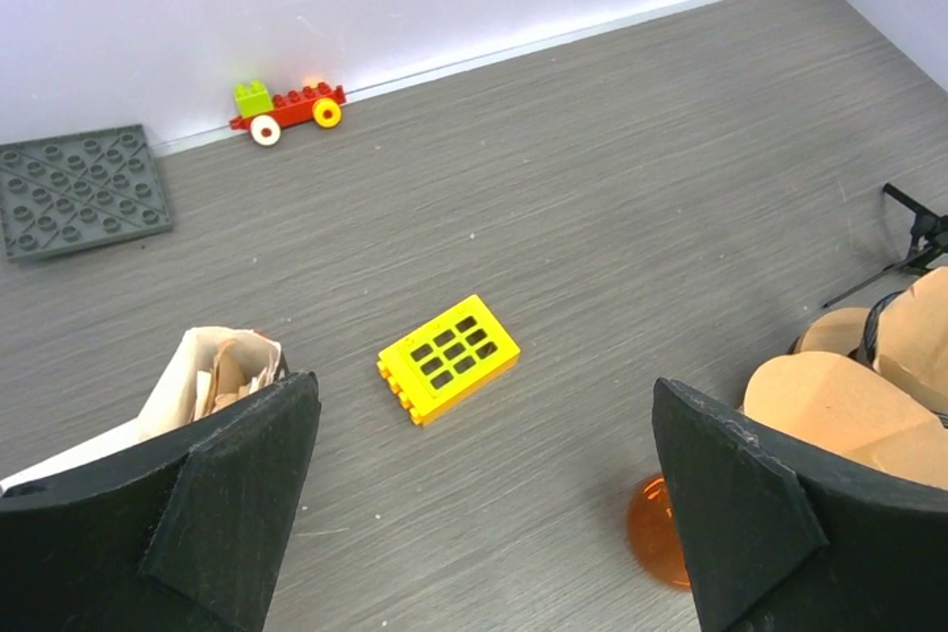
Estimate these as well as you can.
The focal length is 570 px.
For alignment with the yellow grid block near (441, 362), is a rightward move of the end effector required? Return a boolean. false
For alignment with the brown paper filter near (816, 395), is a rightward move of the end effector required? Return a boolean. true
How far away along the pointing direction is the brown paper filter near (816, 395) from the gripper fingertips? 6.2 centimeters
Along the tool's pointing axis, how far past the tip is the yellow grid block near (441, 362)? 18.6 centimeters
